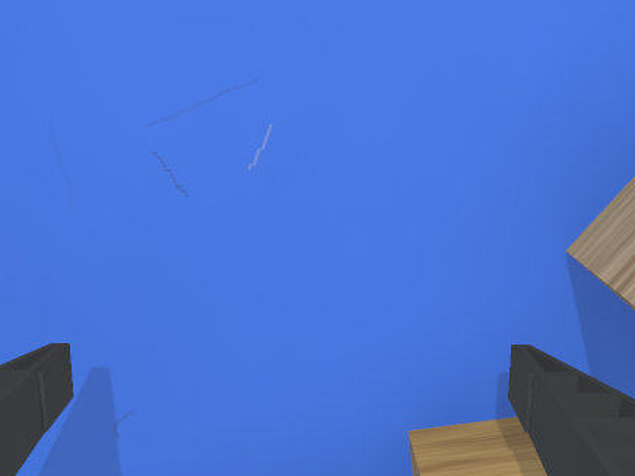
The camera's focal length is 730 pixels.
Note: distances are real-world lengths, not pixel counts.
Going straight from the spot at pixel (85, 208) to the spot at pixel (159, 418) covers 0.060m.
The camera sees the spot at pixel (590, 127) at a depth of 0.181m.
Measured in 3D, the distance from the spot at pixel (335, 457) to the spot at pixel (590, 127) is 0.111m.
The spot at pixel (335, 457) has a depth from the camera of 0.203m.
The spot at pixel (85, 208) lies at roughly 0.184m from the camera.
